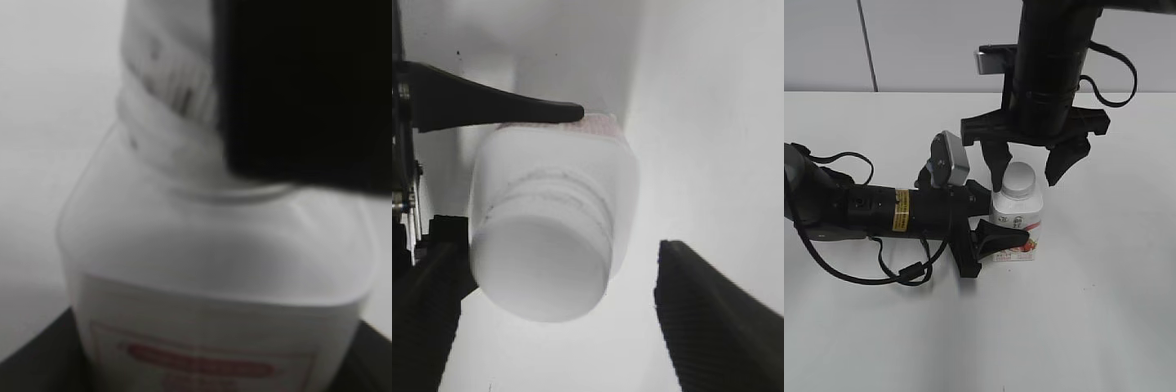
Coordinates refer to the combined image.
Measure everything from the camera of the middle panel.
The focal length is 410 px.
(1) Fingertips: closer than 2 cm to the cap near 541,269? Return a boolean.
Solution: true
